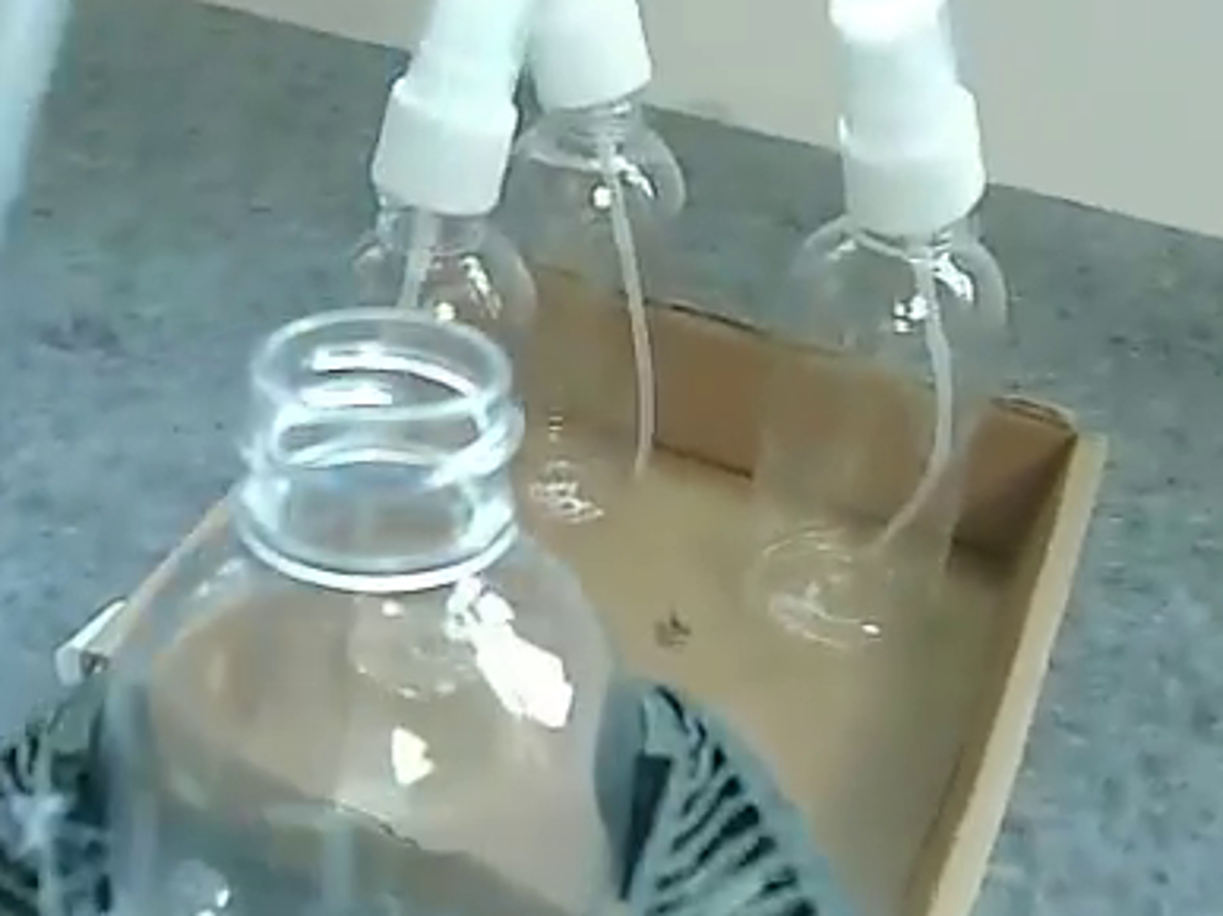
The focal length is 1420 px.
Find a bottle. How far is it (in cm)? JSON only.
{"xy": [895, 317], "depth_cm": 25.7}
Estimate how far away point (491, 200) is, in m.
0.246
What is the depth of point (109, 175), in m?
0.473
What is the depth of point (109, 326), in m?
0.407
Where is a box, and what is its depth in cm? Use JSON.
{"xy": [902, 753], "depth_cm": 28.6}
